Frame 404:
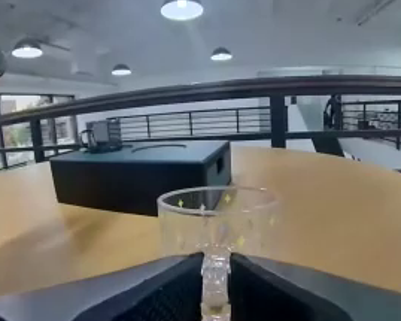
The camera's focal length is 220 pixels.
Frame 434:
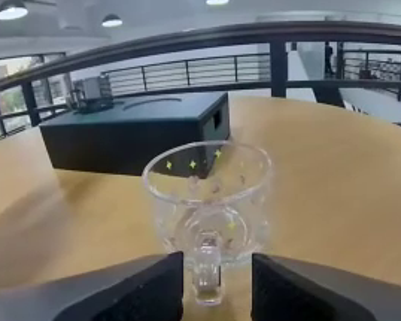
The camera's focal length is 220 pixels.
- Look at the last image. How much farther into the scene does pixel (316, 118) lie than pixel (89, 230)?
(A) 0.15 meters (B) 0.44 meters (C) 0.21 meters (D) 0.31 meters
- C
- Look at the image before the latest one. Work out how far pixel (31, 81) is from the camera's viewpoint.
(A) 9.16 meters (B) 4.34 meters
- B
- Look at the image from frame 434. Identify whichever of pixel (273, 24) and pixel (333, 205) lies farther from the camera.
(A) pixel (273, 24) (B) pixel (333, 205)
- A
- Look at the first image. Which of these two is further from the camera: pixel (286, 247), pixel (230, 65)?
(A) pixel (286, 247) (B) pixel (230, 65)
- B
